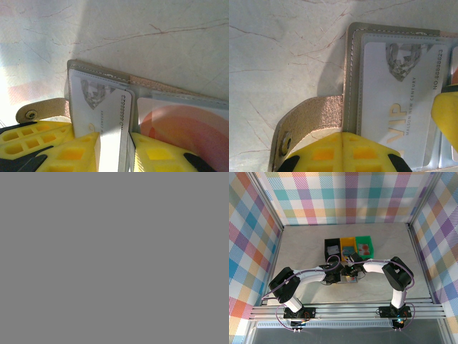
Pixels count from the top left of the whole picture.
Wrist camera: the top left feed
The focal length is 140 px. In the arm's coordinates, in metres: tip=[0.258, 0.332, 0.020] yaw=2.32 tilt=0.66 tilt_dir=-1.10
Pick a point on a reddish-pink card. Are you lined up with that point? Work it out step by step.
Reddish-pink card: at (186, 125)
Going straight down, the gripper lands at: (122, 133)
Gap right in the picture ≈ 0.038 m
Gap up in the picture ≈ 0.019 m
Picture right, in the arm's axes = (cos(yaw), sin(yaw)) = (cos(2.32), sin(2.32)) = (-0.681, 0.732)
Picture up, in the arm's axes = (-sin(yaw), cos(yaw)) = (-0.732, -0.681)
Move = gap right × picture right + gap up × picture up = 0.038 × (-0.681, 0.732) + 0.019 × (-0.732, -0.681) = (-0.040, 0.015) m
Target = tip + move = (0.258, 0.332) + (-0.040, 0.015) = (0.218, 0.347) m
Distance to move = √((-0.040)² + 0.015²) = 0.043 m
Lined up (within 0.02 m)? 0.043 ≥ 0.02, so no
